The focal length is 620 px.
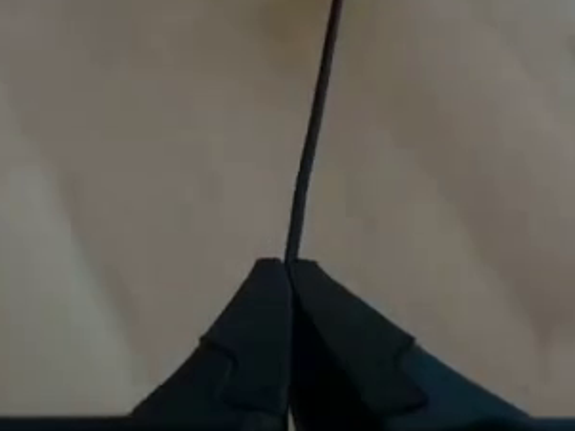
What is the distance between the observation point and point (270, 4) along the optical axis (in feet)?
0.571

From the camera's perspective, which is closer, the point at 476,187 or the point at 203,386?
the point at 203,386

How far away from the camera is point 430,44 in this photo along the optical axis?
17.3cm

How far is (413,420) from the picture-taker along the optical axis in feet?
0.193

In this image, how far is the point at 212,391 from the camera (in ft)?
0.206

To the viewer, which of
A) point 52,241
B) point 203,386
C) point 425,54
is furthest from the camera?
point 425,54

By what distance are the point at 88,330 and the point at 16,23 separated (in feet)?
0.294

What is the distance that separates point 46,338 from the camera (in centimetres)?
14.4

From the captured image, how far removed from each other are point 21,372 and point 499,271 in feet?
0.380

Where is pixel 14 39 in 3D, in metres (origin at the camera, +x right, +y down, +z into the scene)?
(-0.077, -0.050, 0.166)

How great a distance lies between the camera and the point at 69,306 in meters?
0.147

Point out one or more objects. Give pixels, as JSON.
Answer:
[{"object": "cord", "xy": [327, 63]}]

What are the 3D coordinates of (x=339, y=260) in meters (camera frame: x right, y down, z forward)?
(0.012, 0.011, 0.155)

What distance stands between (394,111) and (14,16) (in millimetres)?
110

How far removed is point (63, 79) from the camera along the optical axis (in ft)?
0.536

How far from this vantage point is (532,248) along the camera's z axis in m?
0.159

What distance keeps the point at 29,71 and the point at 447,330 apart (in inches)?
5.02
